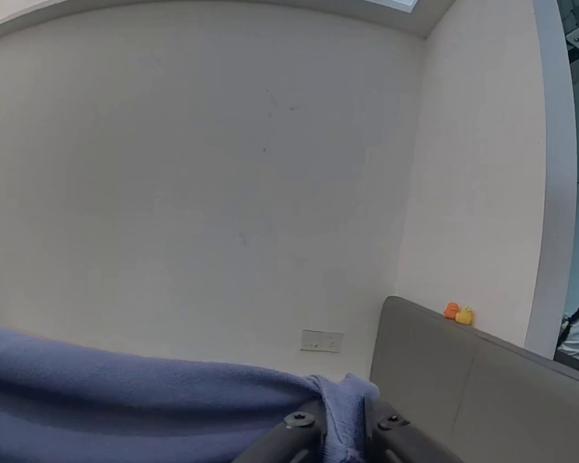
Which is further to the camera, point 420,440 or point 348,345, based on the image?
point 348,345

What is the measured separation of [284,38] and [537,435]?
172.2 centimetres

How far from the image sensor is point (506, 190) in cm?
63.0

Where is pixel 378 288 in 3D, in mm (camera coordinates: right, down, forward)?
(377, 241, 1283)

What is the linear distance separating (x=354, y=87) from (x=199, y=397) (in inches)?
58.65

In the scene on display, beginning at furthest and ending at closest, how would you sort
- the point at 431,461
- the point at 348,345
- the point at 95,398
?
the point at 348,345 > the point at 95,398 > the point at 431,461

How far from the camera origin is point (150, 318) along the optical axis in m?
1.279

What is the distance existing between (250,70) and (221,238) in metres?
0.787

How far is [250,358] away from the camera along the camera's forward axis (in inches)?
49.74

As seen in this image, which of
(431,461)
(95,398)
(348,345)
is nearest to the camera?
(431,461)

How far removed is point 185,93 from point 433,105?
1.111 metres

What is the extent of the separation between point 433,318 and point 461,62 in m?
0.942

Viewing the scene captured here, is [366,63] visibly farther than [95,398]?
Yes

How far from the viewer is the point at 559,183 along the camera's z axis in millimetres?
485

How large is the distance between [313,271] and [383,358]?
45.7 cm

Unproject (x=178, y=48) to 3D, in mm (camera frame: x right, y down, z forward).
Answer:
(-589, -927, 1383)

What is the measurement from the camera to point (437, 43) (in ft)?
4.012

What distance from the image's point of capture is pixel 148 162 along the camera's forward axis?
1333 mm

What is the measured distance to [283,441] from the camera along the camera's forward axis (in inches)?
2.91

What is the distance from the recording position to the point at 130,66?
1.376 m

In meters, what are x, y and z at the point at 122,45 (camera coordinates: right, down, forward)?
(-0.939, -1.011, 1.389)

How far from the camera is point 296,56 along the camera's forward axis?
4.516 feet

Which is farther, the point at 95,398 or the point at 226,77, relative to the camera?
the point at 226,77
